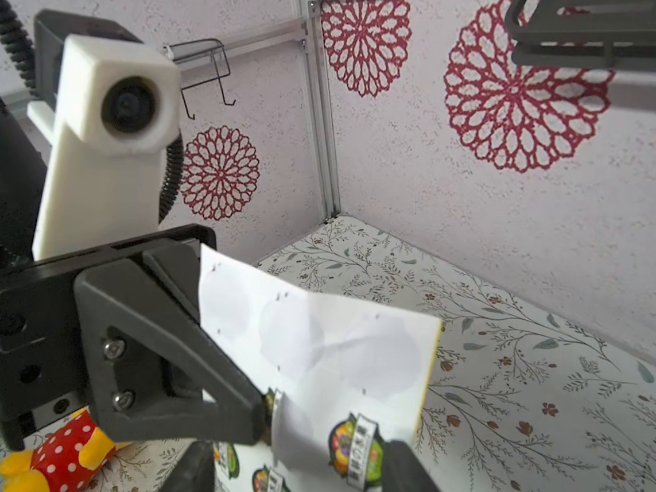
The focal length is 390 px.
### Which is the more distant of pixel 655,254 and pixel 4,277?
Pixel 655,254

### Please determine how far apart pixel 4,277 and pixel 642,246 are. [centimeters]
Approx. 60.7 cm

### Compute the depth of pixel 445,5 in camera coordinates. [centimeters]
Approx. 53.9 cm

